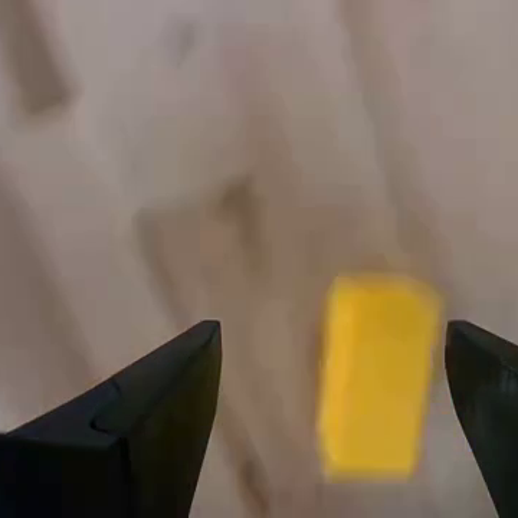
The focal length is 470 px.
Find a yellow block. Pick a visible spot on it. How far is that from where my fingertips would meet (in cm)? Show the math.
Where the fingertips would meet: at (338, 344), depth ≈ 11.0 cm
Yellow block: at (376, 373), depth ≈ 14.3 cm
Forward = object depth - fingertip depth = 14.3 - 11.0 = 3.3 cm
Right of the fingertips ≈ 1.5 cm
Down from the fingertips ≈ 1.5 cm
Total distance = √(forward² + right² + down²) = √(3.3² + 1.5² + 1.5²) = 3.9 cm
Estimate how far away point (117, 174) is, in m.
0.161
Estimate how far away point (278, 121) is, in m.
0.162
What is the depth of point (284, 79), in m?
0.159
